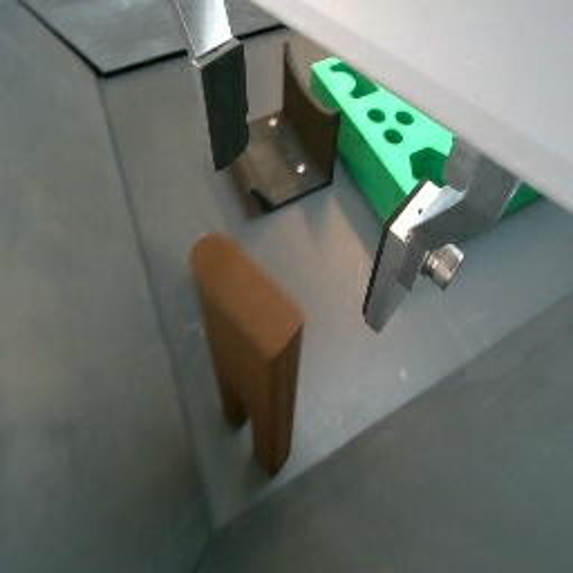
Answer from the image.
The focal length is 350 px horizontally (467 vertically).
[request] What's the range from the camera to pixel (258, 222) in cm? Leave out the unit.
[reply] 38.7
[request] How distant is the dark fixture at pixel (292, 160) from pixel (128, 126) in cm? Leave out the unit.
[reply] 22.3
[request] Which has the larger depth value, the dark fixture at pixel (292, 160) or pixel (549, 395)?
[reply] dark fixture at pixel (292, 160)
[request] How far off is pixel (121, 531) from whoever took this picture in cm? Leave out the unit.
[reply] 20.3
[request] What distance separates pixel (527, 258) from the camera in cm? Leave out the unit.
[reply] 37.0
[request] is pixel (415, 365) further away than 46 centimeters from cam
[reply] No.
